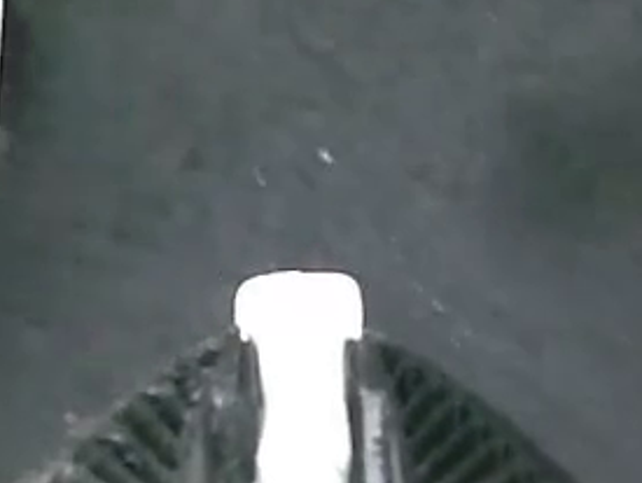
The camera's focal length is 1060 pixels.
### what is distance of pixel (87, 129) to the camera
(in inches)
7.0 in from the camera.

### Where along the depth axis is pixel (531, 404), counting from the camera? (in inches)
About 7.6 in from the camera.

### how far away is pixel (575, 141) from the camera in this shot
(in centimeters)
Roughly 17.0 cm from the viewpoint.

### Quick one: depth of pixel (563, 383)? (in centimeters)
It's 18.9 cm away.

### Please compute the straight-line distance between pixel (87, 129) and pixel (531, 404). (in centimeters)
Estimated: 9.2 cm.

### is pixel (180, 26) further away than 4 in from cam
yes

